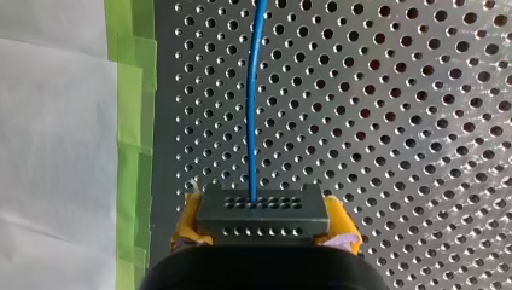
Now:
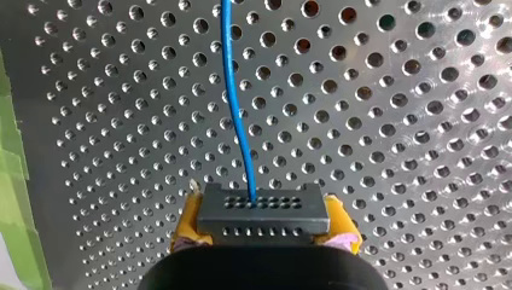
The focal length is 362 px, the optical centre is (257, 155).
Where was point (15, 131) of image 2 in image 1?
[147, 232]
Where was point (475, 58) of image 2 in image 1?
[463, 185]
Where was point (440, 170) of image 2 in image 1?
[453, 257]
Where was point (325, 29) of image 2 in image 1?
[366, 168]
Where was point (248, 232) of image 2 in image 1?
moved
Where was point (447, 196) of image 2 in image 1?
[461, 276]
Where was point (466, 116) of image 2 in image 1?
[465, 220]
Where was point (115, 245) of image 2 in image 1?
out of view
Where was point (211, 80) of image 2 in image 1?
hidden
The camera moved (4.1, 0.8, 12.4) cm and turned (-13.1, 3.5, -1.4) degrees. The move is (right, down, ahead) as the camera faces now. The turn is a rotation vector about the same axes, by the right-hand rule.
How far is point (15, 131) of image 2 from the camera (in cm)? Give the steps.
Same point in image 1: (147, 232)
Lens distortion: small
With the camera's turn undone = (147, 232) rotated by (13.1, -3.5, 1.4) degrees = (124, 146)
Disparity in x = 124 - 15 = 109 px
Pixels from centre = 124 - 257 = -133 px
Depth = (focal length * move right - pixels from centre * move ahead) / disparity = (362 * 4.1 - (-133) * 12.4) / 109 = (1484.2 - (-1649.2)) / 109 = 3133.4 / 109 = 28.7 cm
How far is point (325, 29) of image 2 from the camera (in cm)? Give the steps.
Same point in image 1: (366, 168)
Lens distortion: small
With the camera's turn undone = (366, 168) rotated by (13.1, -3.5, 1.4) degrees = (345, 87)
Disparity in y = 87 - 29 = 58 px
Pixels from centre = 87 - 155 = -68 px
Depth = (focal length * move down - pixels from centre * move ahead) / disparity = (362 * 0.8 - (-68) * 12.4) / 58 = (289.6 - (-843.2)) / 58 = 1132.8 / 58 = 19.5 cm
